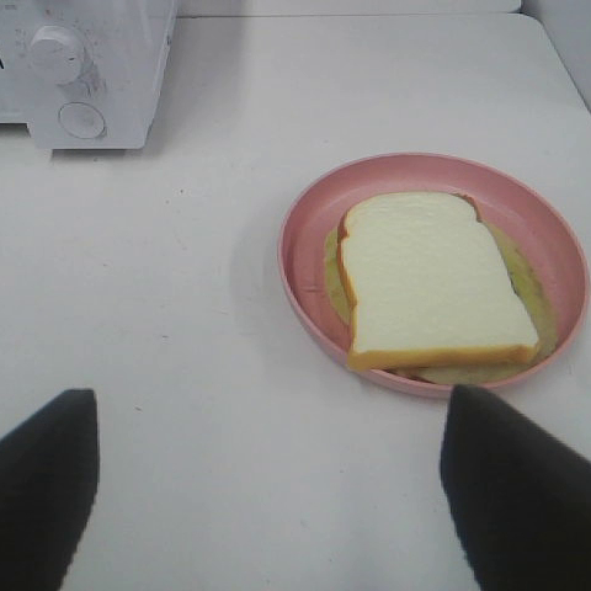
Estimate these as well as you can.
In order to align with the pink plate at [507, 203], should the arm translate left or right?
right
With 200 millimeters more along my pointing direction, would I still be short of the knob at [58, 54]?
yes
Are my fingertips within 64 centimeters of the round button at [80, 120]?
yes
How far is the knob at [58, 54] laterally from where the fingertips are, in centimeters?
left 14.1 centimeters
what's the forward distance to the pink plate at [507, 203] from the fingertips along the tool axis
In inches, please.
13.7 inches
